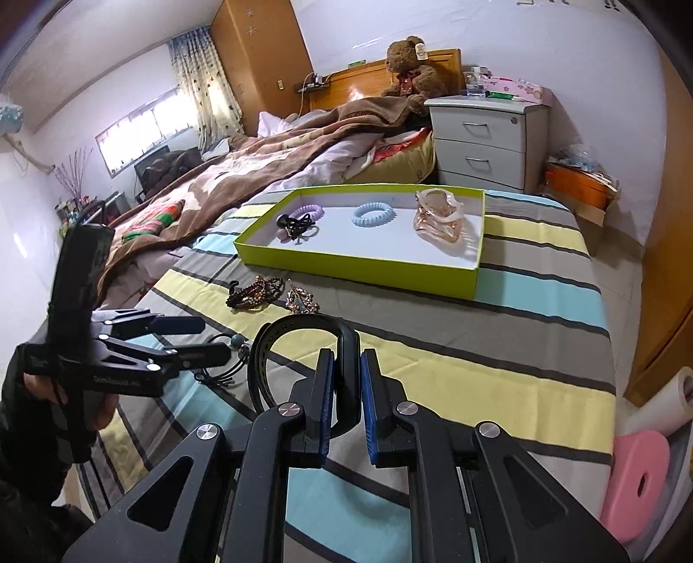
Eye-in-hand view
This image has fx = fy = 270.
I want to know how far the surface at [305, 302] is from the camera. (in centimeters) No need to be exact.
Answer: 25
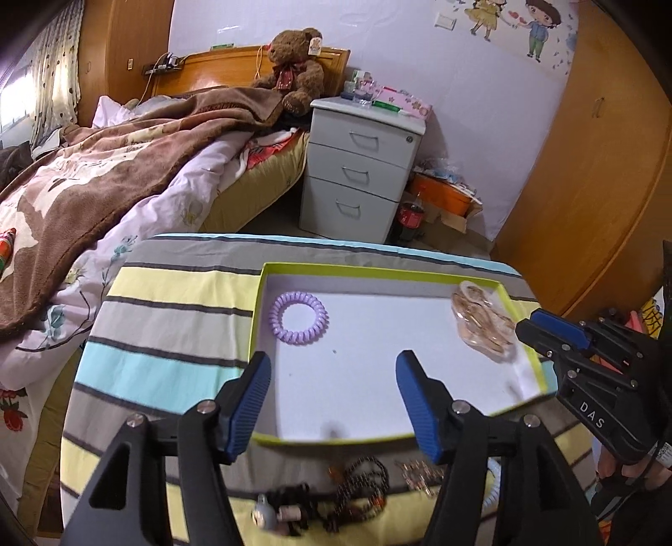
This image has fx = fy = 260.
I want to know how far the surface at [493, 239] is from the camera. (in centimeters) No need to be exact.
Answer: 130
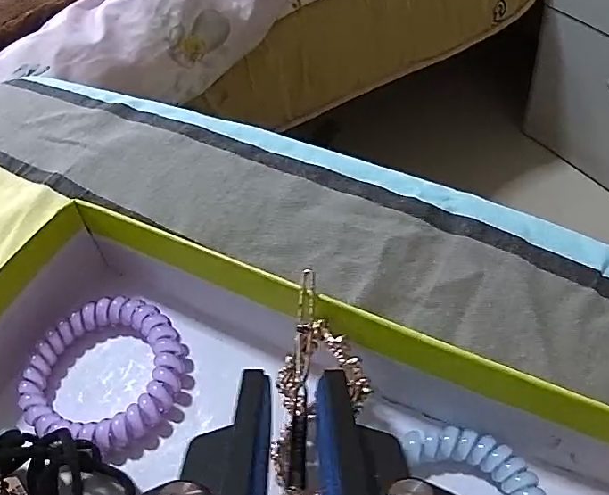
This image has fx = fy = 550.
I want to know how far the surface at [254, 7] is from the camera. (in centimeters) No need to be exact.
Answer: 50
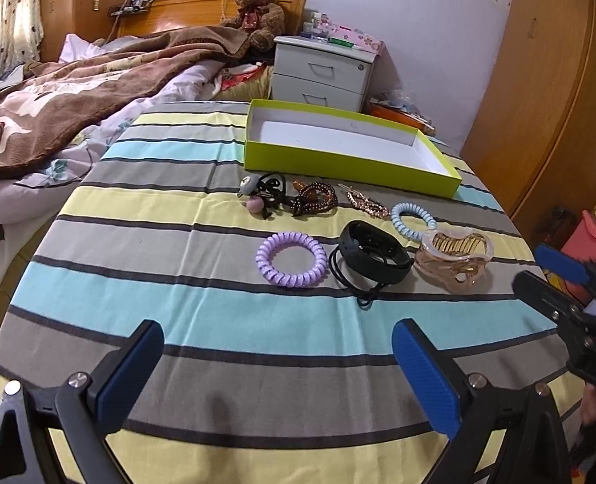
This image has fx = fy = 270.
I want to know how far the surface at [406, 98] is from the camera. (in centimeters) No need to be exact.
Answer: 123
